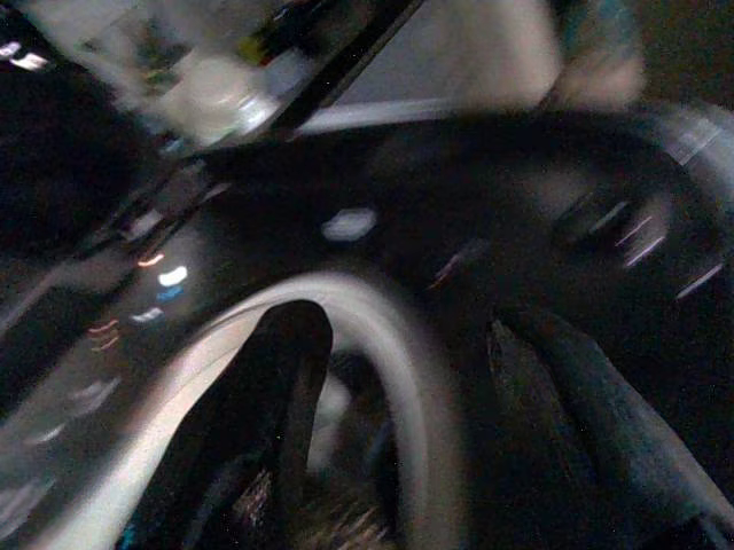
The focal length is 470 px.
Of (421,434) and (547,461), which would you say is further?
(421,434)

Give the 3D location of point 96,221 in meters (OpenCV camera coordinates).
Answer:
(-0.225, -0.047, 0.374)

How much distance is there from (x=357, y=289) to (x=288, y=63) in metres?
0.745

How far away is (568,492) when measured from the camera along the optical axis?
0.202 feet

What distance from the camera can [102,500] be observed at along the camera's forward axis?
1.443 feet

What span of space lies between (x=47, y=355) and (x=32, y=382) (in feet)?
0.075

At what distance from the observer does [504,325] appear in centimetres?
9.5

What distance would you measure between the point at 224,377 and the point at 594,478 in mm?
56

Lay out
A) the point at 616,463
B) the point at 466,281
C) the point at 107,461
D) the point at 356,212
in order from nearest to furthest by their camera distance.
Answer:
the point at 616,463 → the point at 466,281 → the point at 356,212 → the point at 107,461

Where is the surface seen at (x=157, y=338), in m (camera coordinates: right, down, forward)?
(-0.196, 0.055, 0.421)

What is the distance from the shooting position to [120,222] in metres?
0.383

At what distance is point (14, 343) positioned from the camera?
1.148ft

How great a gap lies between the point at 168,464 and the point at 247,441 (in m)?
0.011

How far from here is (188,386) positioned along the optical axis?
1.564 feet

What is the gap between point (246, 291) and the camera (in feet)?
1.396

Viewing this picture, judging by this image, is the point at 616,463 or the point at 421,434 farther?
the point at 421,434

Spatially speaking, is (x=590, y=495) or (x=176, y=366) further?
(x=176, y=366)

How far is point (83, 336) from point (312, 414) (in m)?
0.381

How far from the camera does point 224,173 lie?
0.409 m

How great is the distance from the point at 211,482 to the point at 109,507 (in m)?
0.493

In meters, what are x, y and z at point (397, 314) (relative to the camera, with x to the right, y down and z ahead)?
(0.018, 0.025, 0.318)

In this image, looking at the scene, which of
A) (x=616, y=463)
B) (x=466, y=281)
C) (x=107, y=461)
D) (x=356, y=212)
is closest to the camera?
(x=616, y=463)

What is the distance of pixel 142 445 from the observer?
46.7 cm
